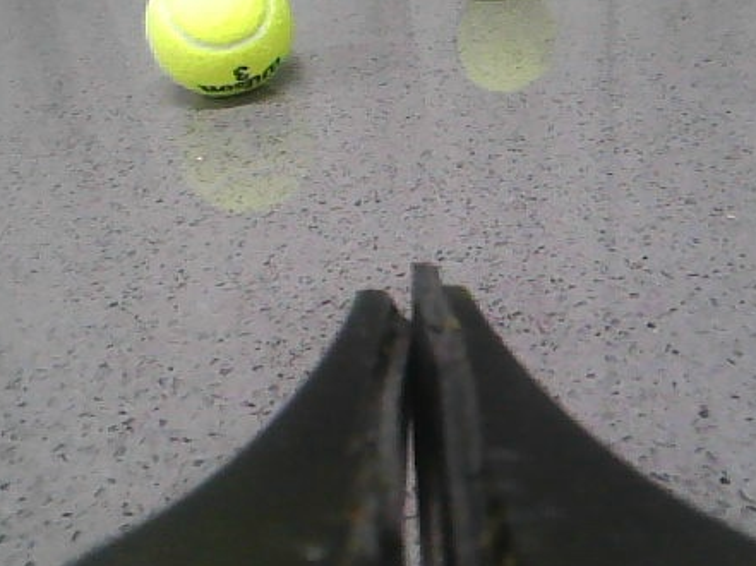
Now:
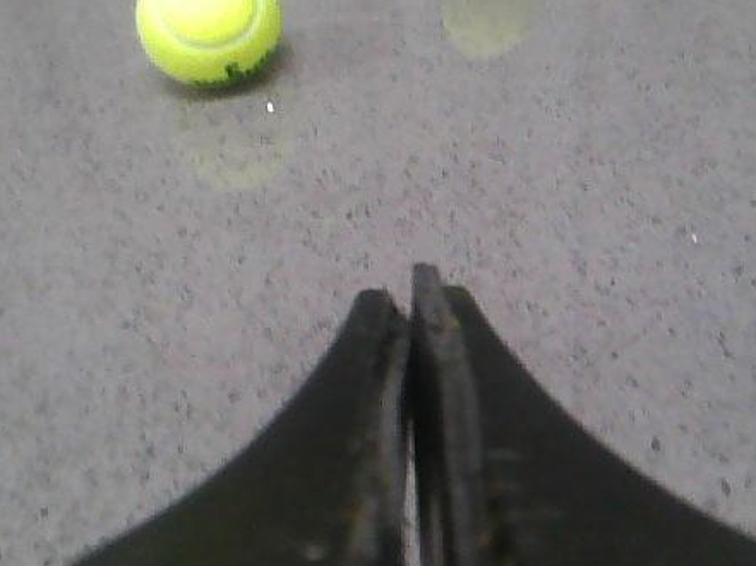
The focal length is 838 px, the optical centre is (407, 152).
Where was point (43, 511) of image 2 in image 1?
[6, 484]
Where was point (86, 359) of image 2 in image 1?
[68, 337]
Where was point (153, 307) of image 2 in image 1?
[145, 289]
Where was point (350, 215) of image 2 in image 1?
[359, 203]
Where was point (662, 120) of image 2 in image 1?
[690, 115]
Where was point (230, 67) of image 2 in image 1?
[239, 71]
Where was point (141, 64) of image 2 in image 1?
[150, 80]
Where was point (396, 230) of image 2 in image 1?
[408, 215]
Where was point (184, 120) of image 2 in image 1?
[190, 126]
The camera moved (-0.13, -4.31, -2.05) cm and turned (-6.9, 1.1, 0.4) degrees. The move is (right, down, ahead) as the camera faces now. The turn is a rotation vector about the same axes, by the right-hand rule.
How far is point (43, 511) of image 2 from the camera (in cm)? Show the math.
Match in image 1: (6, 484)
Lens distortion: small
With the camera's turn undone = (6, 484) rotated by (6.9, -1.1, -0.4) degrees = (4, 377)
Shift in y = 377 - 511 = -134 px
Pixels from centre = 377 - 152 = 225 px
Depth = (focal length * move down - pixels from centre * move ahead) / shift = (838 * (-4.31) - 225 * (-2.05)) / (-134) = (-3611.78 - (-461.25)) / (-134) = -3150.53 / (-134) = 23.5 cm
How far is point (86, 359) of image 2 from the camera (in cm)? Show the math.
Match in image 1: (68, 337)
Lens distortion: small
With the camera's turn undone = (68, 337) rotated by (6.9, -1.1, -0.4) degrees = (57, 237)
Shift in y = 237 - 359 = -122 px
Pixels from centre = 237 - 152 = 85 px
Depth = (focal length * move down - pixels from centre * move ahead) / shift = (838 * (-4.31) - 85 * (-2.05)) / (-122) = (-3611.78 - (-174.25)) / (-122) = -3437.53 / (-122) = 28.2 cm
